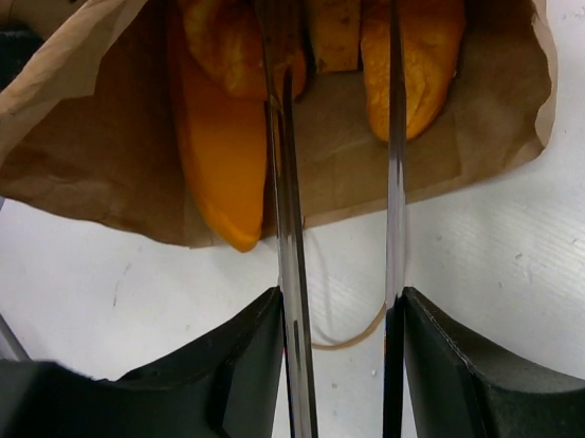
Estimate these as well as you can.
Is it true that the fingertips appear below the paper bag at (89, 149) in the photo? yes
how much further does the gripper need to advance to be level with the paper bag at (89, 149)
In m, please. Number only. 0.088
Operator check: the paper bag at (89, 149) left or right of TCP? left
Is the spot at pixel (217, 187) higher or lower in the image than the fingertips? higher
